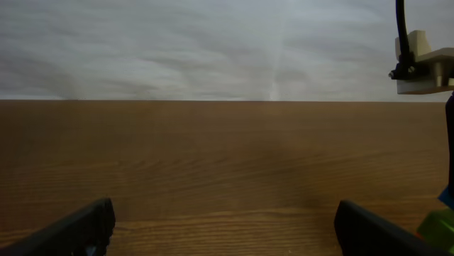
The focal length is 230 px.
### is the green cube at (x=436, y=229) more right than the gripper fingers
Yes

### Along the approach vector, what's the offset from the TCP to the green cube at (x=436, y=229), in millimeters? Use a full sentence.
In the gripper's forward direction, the gap from the tips to the green cube at (x=436, y=229) measures 96 mm.

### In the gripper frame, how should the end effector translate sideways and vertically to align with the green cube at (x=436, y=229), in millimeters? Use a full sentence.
Move the gripper 201 mm to the right and 110 mm down.

